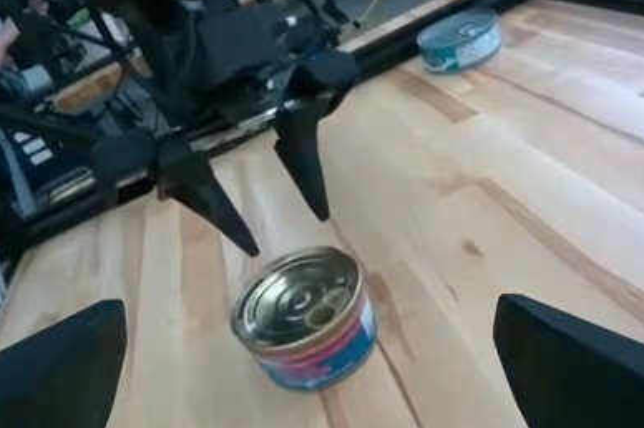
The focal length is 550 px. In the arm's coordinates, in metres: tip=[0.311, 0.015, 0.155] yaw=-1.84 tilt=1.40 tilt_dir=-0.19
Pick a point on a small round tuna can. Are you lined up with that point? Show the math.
Small round tuna can: pixel (302, 316)
Going straight down, the gripper lands: below the picture
Offset right in the picture ≈ -0.052 m
Offset up in the picture ≈ 0.161 m
Picture right, in the arm's axes = (cos(yaw), sin(yaw)) = (cos(-1.84), sin(-1.84)) = (-0.266, -0.964)
Picture up, in the arm's axes = (-sin(yaw), cos(yaw)) = (0.964, -0.266)
Move = offset right * picture right + offset up * picture up = -0.052 * (-0.266, -0.964) + 0.161 * (0.964, -0.266) = (0.169, 0.007) m
Target = tip + move = (0.311, 0.015) + (0.169, 0.007) = (0.480, 0.022) m
Distance to move = sqrt(0.169^2 + 0.007^2) = 0.169 m
Lined up (within 0.02 m)? 0.169 >= 0.02, so no
